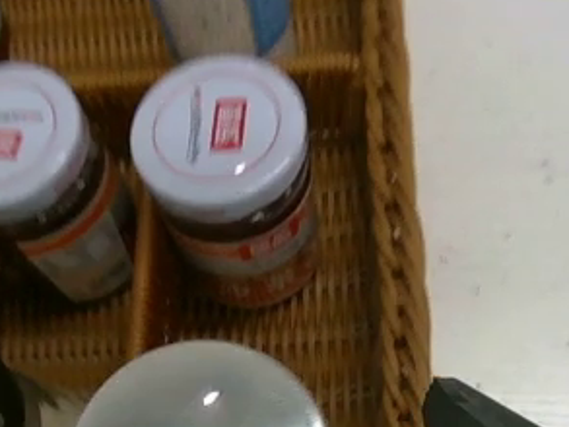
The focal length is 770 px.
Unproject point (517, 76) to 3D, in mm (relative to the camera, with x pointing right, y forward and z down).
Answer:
(113, 392, -66)

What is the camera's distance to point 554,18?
1.335 ft

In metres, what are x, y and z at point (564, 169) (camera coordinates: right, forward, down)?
(0.128, 0.364, -0.019)

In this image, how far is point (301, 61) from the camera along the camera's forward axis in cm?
33.0

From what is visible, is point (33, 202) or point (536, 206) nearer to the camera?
point (33, 202)

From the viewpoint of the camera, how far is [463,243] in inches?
13.80

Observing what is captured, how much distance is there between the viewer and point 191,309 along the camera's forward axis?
13.25 inches

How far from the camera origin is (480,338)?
328 millimetres

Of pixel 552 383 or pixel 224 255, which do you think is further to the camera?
pixel 552 383

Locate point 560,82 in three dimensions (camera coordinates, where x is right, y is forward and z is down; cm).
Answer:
(13.2, 38.7, -6.2)

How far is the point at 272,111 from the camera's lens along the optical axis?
0.881ft

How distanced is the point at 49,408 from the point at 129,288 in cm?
10.1

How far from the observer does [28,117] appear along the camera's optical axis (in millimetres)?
277

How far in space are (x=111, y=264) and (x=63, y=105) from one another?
7.6 cm

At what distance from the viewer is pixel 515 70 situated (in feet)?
1.290

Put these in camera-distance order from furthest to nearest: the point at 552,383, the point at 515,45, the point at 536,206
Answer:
the point at 515,45 → the point at 536,206 → the point at 552,383

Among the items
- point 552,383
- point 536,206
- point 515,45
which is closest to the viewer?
point 552,383

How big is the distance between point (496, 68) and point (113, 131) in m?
0.190

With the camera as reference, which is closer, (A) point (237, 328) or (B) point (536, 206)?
(A) point (237, 328)

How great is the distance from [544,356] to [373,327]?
0.077 meters

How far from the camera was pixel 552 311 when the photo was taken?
0.331 m
